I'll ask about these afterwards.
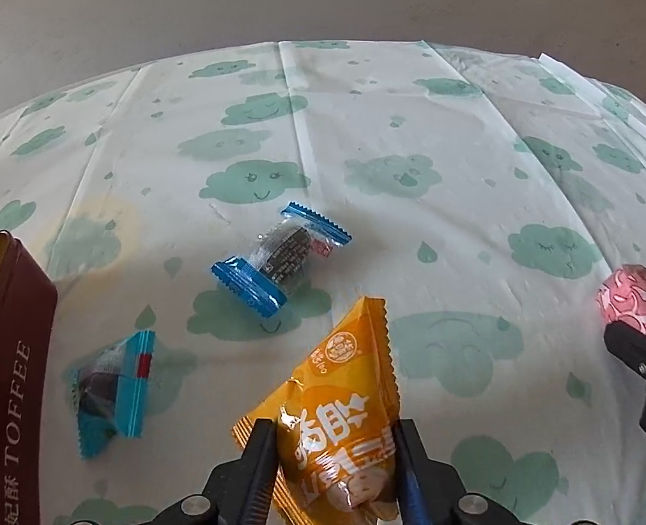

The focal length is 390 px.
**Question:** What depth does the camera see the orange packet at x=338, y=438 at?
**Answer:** 91 mm.

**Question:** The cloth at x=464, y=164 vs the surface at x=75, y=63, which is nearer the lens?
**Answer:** The cloth at x=464, y=164.

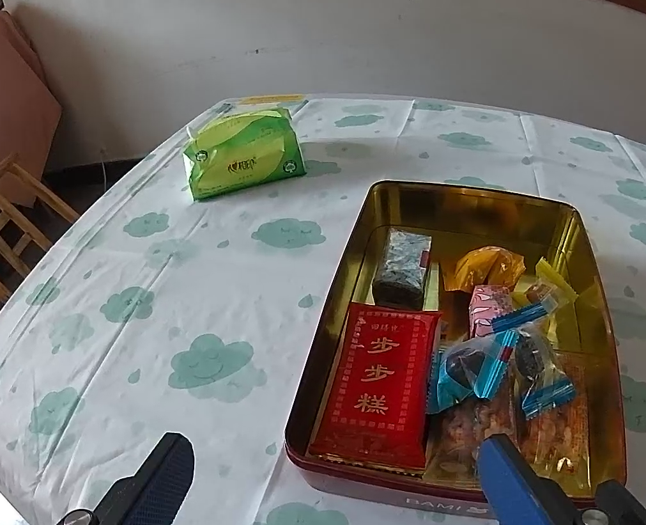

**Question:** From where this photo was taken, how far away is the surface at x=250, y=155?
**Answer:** 425 mm.

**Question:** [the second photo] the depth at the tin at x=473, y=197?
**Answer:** 309 mm.

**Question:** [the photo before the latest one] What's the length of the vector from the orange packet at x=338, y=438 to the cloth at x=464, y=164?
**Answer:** 232 mm.

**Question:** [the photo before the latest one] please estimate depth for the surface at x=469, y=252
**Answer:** 212 mm.

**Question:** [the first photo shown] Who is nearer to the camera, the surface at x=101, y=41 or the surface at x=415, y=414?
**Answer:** The surface at x=415, y=414.

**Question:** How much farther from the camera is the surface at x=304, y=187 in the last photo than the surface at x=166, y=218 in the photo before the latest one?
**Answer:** 203 mm.

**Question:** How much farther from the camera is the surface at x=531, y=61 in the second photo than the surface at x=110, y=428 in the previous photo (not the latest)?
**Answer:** 827 mm.

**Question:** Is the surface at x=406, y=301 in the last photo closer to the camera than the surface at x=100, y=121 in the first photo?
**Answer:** Yes.

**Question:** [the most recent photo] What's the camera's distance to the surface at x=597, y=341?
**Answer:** 206 mm.

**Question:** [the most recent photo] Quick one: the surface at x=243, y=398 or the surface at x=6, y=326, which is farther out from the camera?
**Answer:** The surface at x=6, y=326.

